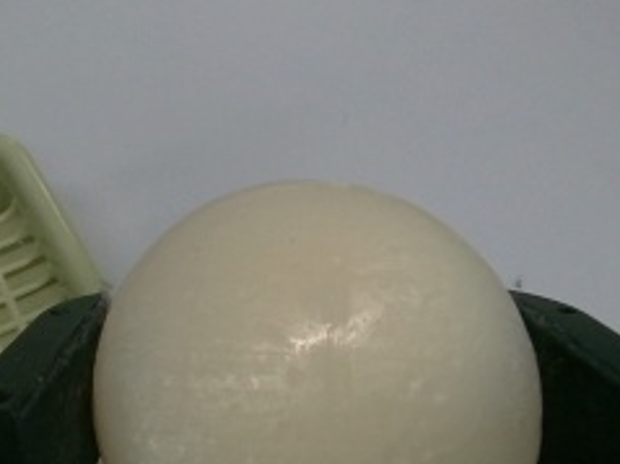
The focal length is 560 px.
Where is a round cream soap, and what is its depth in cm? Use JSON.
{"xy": [317, 384], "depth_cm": 6.9}
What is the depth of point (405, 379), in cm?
6.9
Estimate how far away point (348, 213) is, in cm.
7.9
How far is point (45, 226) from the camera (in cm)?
16.7
